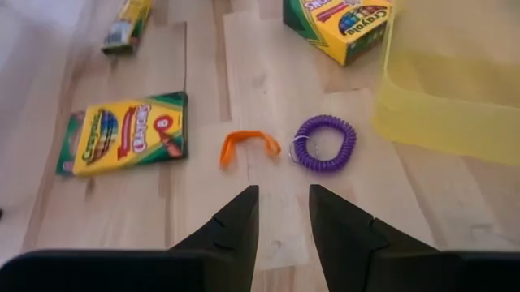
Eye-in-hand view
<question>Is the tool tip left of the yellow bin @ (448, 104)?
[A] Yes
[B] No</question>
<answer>A</answer>
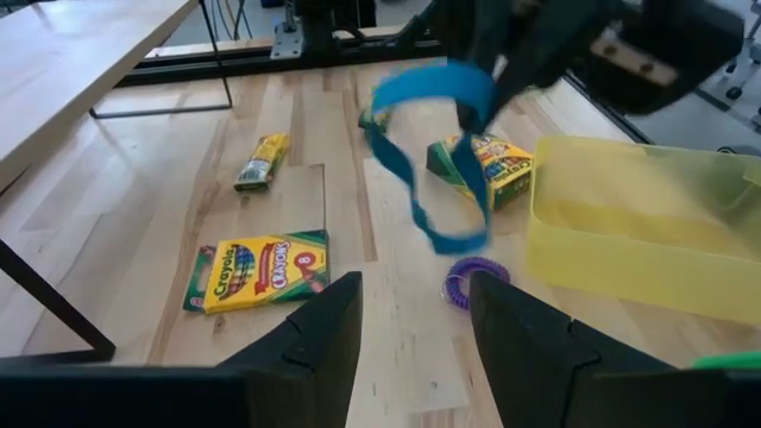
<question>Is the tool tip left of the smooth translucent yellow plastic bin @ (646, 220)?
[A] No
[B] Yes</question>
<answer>B</answer>
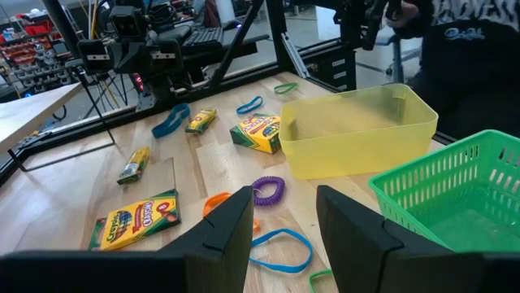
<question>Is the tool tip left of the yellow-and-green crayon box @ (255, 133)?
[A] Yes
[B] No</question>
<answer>B</answer>
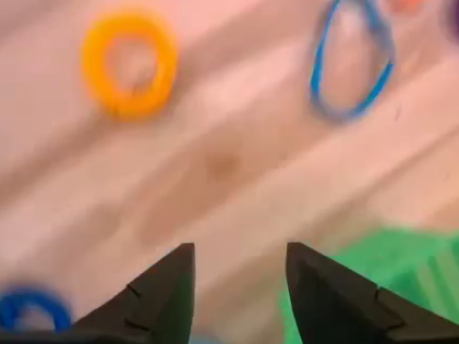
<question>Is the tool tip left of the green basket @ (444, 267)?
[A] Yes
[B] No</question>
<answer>A</answer>
